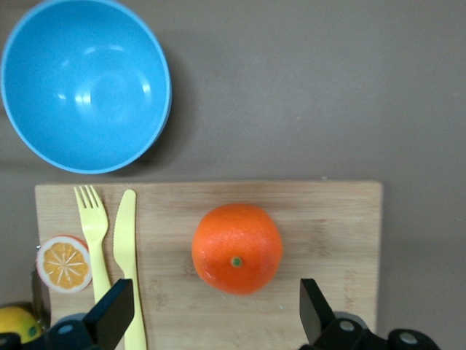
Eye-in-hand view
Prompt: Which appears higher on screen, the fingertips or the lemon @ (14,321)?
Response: The fingertips are higher in the frame.

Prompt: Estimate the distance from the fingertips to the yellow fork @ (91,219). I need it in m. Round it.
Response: Roughly 0.16 m.

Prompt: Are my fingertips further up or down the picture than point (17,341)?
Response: In the picture, the fingertips appear further up.

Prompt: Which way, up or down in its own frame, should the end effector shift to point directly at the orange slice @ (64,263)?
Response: It's down in the gripper's frame.

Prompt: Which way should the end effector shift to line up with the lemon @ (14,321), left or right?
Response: Left.

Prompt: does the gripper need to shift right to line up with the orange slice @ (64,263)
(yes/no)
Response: no

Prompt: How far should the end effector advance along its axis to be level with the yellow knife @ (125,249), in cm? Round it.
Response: Roughly 11 cm ahead of the tips.

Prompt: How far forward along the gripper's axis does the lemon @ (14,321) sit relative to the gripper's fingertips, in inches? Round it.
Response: Estimated 4 in.

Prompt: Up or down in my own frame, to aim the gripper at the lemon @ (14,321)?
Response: It's down.

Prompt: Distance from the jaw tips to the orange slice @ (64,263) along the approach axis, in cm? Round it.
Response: Approx. 11 cm.

